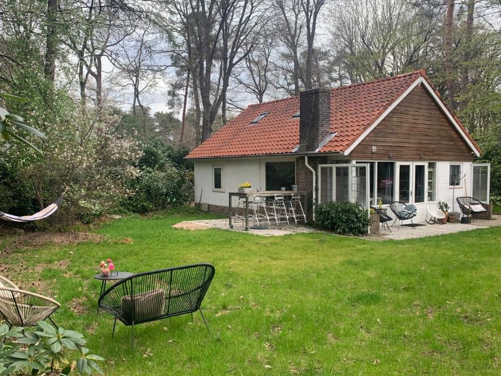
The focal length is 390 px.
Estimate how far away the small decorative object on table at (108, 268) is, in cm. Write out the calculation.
Edges: (107, 258), (107, 276)
Actual size ~ 23.8 cm
Size in the image = 276 - 258 = 18 px
Depth = focal length * actual size / size in the image = 390 * 23.8 / 18 = 515.7 cm
